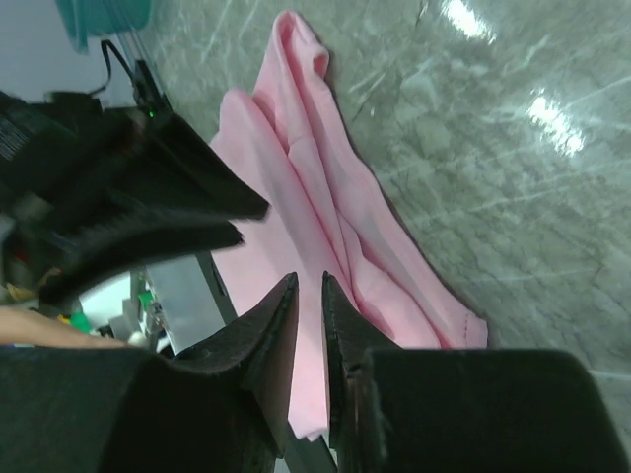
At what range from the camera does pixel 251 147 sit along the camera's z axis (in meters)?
0.29

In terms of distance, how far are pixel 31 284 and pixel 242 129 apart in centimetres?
16.9

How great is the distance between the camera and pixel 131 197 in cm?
18.3

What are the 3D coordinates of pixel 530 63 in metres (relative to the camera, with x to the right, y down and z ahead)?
(0.078, -0.065, 0.145)

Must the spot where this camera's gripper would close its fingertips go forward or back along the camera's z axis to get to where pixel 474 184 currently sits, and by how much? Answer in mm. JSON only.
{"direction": "forward", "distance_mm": 26}

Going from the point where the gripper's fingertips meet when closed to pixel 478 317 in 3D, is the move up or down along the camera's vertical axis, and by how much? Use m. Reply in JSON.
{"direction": "down", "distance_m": 0.023}

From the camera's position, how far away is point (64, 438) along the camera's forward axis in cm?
3.0

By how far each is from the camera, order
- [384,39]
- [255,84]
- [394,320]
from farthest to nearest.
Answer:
1. [255,84]
2. [394,320]
3. [384,39]

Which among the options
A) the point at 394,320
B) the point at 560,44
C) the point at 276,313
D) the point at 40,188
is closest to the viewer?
the point at 276,313

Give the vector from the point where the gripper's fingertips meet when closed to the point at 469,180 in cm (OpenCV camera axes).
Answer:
(7.3, -4.3, 2.8)

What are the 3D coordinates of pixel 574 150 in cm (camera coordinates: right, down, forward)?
(9.2, -3.1, 14.0)

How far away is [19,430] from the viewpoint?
3.0cm

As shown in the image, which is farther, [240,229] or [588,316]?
[240,229]

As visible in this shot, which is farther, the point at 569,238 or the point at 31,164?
the point at 31,164

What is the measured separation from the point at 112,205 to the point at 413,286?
6.31 inches

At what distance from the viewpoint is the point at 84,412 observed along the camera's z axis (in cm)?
3.1

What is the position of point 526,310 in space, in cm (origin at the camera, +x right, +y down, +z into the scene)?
(9.0, 3.4, 17.0)

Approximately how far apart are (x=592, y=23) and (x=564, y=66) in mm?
14

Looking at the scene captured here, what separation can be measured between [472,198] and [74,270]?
0.681 ft

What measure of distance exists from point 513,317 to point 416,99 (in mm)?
113

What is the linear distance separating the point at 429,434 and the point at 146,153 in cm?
20.5

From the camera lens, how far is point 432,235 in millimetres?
202

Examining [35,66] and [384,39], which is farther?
[35,66]

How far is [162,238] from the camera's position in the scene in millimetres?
239

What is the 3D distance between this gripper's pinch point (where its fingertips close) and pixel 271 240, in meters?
0.17

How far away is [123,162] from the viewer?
18.5cm

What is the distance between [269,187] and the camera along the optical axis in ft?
0.94
